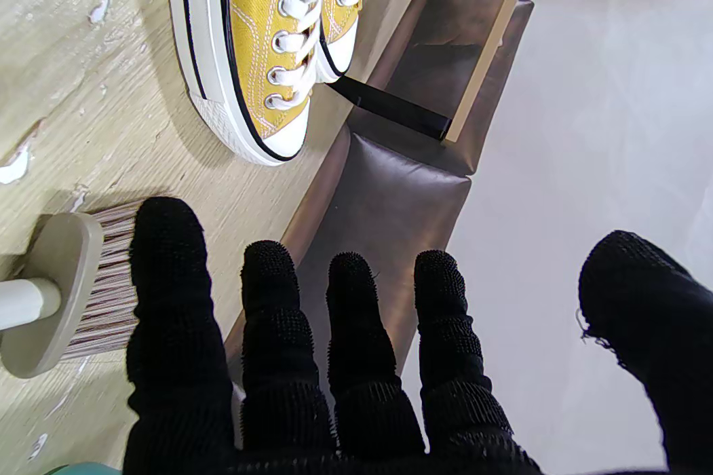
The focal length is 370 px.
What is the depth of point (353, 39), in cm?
30.1
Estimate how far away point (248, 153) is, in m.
0.25
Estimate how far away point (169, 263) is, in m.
0.08
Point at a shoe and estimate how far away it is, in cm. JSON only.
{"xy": [245, 39], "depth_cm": 18.6}
